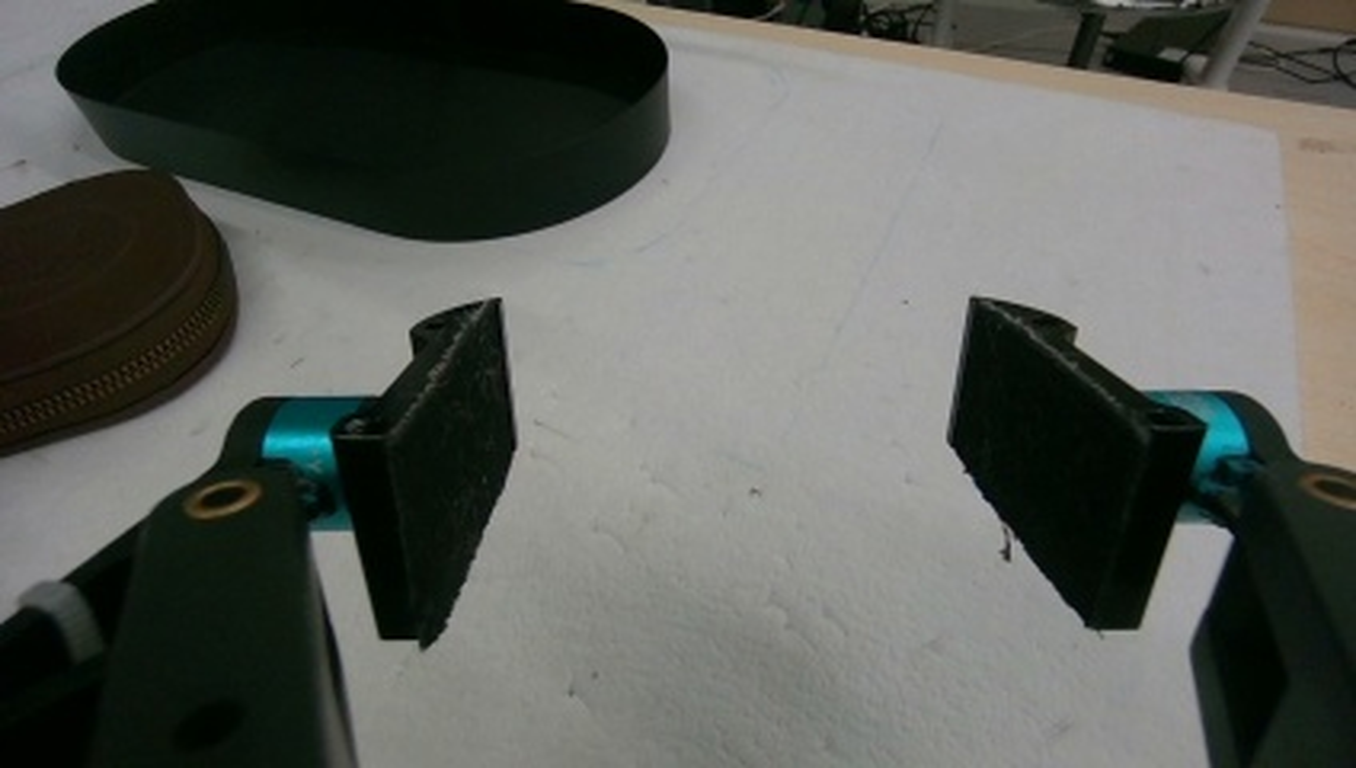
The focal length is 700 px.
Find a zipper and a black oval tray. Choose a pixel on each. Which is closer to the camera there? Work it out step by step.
Zipper: at (199, 324), depth ≈ 20.8 cm
Black oval tray: at (430, 120), depth ≈ 32.1 cm
Compare the depths: 20.8 < 32.1
Answer: zipper
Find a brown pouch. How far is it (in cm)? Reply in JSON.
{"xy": [116, 264], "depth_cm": 21.1}
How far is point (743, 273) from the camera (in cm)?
23.4
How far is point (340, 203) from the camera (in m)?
0.258
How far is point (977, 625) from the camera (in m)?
0.149
